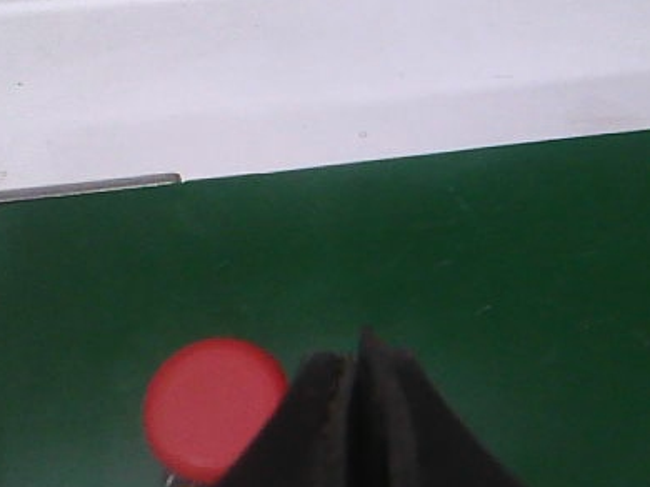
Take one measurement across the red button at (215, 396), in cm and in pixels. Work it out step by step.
Actual size ≈ 4.3 cm
Opposite edges: (155, 457), (262, 350)
Size in pixels = √((262 − 155)² + (457 − 350)²) = 151 px
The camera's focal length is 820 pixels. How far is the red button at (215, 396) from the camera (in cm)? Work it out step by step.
Distance from the camera = focal length × actual size / size in pixels = 820 × 4.3 / 151 = 23.4 cm
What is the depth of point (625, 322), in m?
0.30
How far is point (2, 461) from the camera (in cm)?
27.5
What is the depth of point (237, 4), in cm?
44.8
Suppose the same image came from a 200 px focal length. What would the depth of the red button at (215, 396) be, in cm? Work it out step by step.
Distance from the camera = focal length × actual size / size in pixels = 200 × 4.3 / 151 = 5.7 cm
